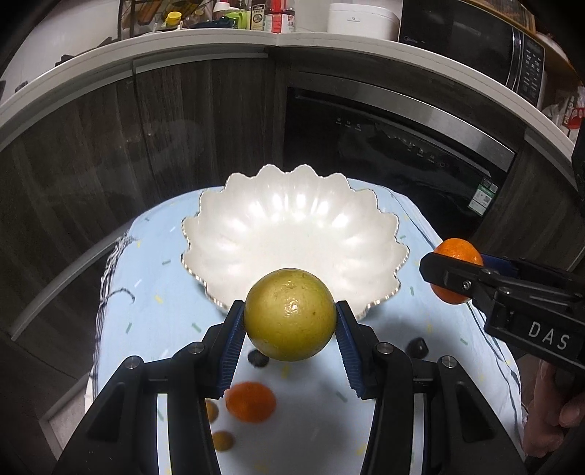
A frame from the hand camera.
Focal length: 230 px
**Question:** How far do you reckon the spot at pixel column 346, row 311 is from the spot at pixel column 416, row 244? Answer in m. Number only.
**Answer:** 0.314

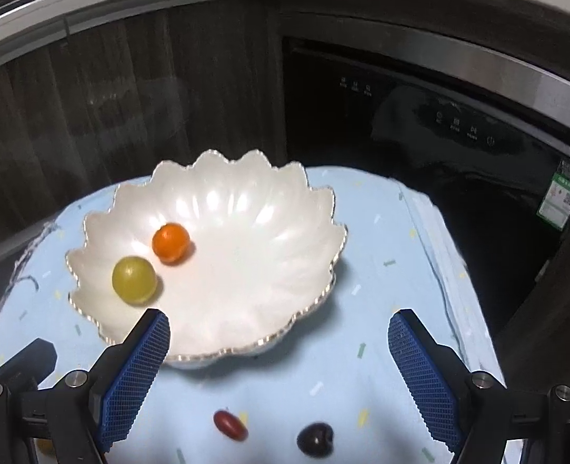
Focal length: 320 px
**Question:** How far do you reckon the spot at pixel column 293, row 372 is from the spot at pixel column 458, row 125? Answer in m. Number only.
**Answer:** 0.367

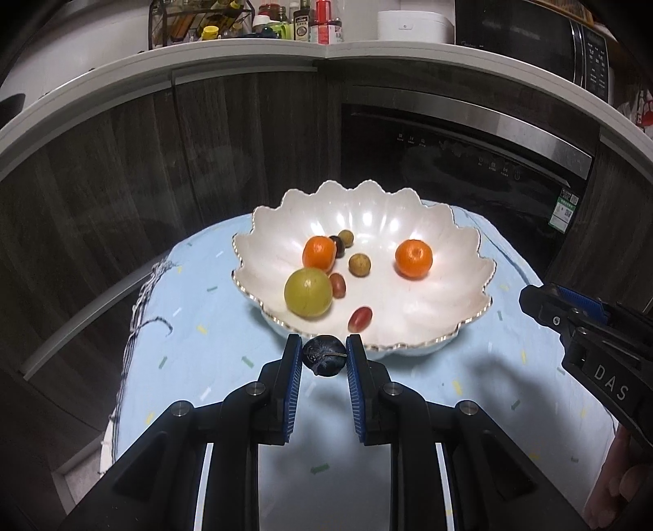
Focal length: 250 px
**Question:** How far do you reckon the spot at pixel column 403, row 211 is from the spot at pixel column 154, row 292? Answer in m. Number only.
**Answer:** 0.366

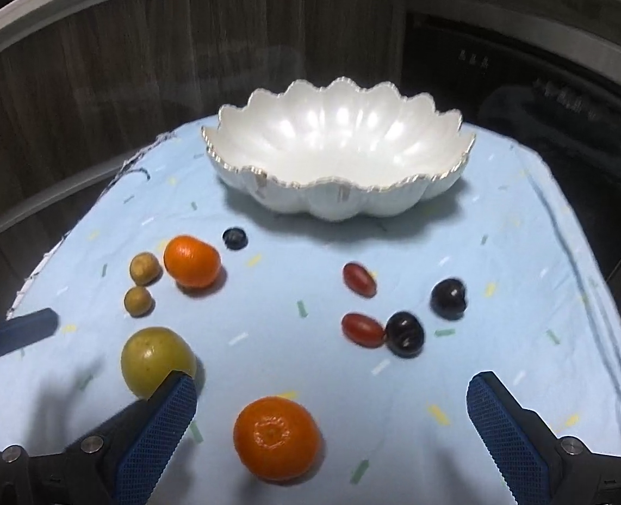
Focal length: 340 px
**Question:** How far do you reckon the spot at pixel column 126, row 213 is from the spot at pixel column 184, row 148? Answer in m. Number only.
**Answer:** 0.148

